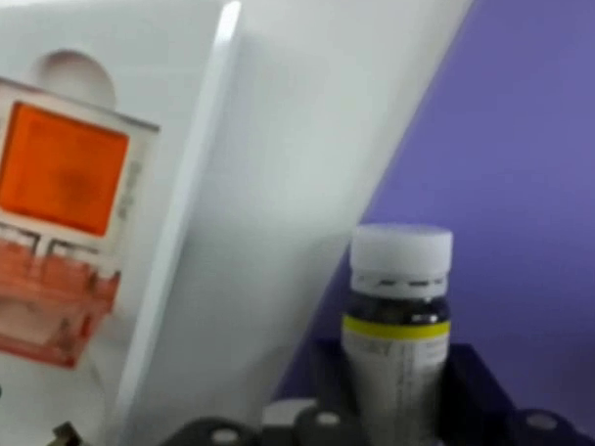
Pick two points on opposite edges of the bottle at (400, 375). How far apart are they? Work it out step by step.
Physical span ≈ 1.9 cm
Edge pixels: (351, 372), (441, 379)
Span in the image = √((441 − 351)² + (379 − 372)²) = 90 px
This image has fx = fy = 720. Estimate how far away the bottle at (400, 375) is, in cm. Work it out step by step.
Distance from the camera = focal length × physical span / span in the image = 720 × 1.9 / 90 = 15.2 cm
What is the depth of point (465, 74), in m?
0.16
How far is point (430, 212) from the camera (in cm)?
17.0
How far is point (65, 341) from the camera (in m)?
0.12
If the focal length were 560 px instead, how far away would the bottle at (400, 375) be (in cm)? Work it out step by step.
Distance from the camera = focal length × physical span / span in the image = 560 × 1.9 / 90 = 11.8 cm
